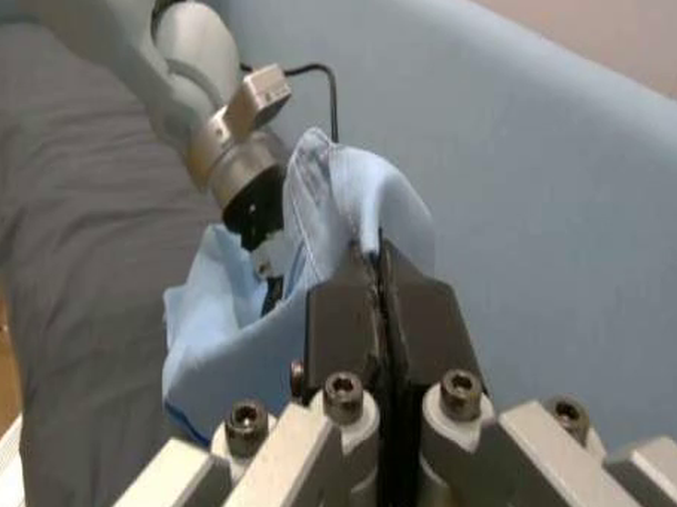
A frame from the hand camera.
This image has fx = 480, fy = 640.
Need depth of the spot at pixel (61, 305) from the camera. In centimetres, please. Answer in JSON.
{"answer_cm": 57.3}
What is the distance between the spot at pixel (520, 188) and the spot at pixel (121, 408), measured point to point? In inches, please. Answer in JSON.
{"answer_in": 23.0}
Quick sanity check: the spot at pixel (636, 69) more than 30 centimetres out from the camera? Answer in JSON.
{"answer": true}
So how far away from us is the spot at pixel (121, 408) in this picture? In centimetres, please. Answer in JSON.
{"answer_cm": 48.3}
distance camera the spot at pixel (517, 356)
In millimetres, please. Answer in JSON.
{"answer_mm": 732}
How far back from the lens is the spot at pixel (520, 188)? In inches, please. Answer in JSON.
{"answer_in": 28.8}
